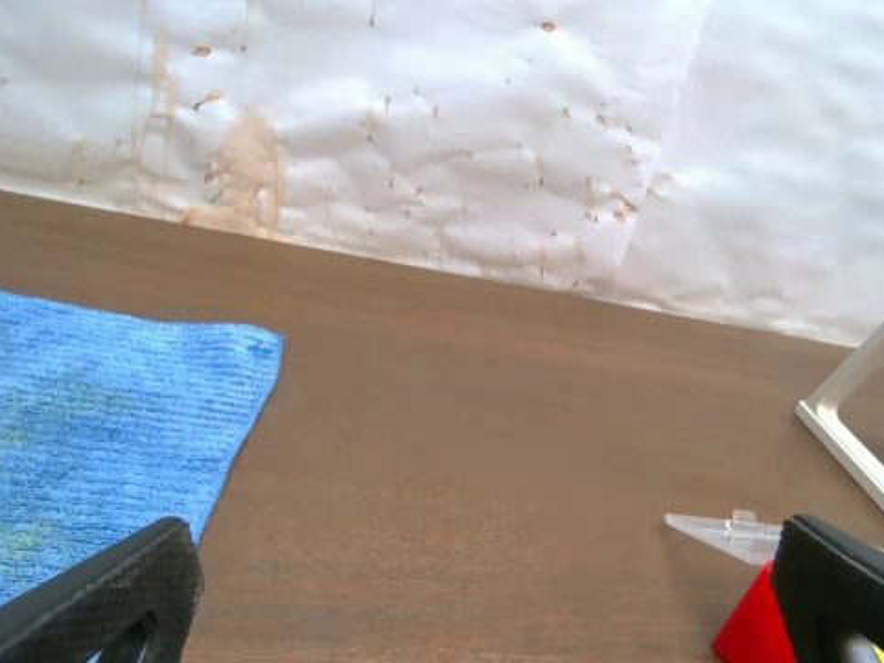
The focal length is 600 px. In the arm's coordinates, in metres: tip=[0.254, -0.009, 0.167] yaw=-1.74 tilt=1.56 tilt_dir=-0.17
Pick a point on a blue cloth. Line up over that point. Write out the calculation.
Blue cloth: at (76, 411)
Spot straight below the gripper: below the picture
Offset right in the picture ≈ -0.195 m
Offset up in the picture ≈ 0.187 m
Picture right, in the arm's axes = (cos(yaw), sin(yaw)) = (cos(-1.74), sin(-1.74)) = (-0.168, -0.986)
Picture up, in the arm's axes = (-sin(yaw), cos(yaw)) = (0.986, -0.168)
Move = offset right · picture right + offset up · picture up = -0.195 · (-0.168, -0.986) + 0.187 · (0.986, -0.168) = (0.217, 0.161) m
Goal = tip + move = (0.254, -0.009) + (0.217, 0.161) = (0.471, 0.152) m
Length of the move = √(0.217² + 0.161²) = 0.270 m
Lined up already (within 0.02 m)? 0.270 ≥ 0.02, so no
